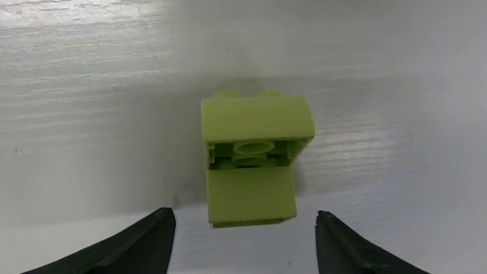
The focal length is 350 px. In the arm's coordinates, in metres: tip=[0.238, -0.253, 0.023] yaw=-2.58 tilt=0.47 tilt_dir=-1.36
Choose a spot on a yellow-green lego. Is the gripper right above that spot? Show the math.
Yellow-green lego: pixel (255, 135)
Going straight down, the gripper lands at: (237, 203)
Gap right in the image ≈ 0.001 m
Gap up in the image ≈ 0.048 m
Image right, in the arm's axes = (cos(yaw), sin(yaw)) = (cos(-2.58), sin(-2.58)) = (-0.846, -0.533)
Image up, in the arm's axes = (-sin(yaw), cos(yaw)) = (0.533, -0.846)
Move = gap right * image right + gap up * image up = 0.001 * (-0.846, -0.533) + 0.048 * (0.533, -0.846) = (0.025, -0.041) m
New position = tip + move = (0.238, -0.253) + (0.025, -0.041) = (0.263, -0.294) m
Distance to move = sqrt(0.025^2 + (-0.041)^2) = 0.048 m
Lined up (within 0.02 m)? 0.048 >= 0.02, so no
